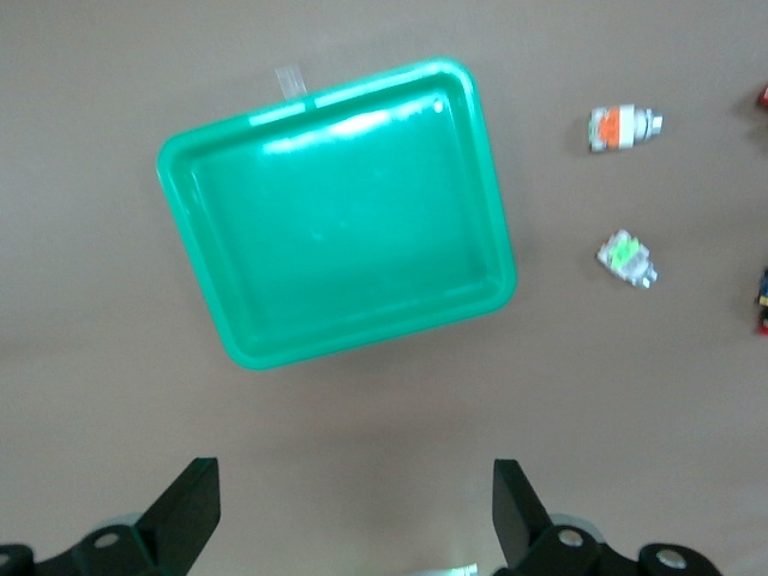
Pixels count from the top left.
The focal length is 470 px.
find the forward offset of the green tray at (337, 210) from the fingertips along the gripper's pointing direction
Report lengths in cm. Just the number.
35.3
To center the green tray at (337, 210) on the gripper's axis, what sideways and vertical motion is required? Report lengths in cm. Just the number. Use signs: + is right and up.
-4.5, 12.1
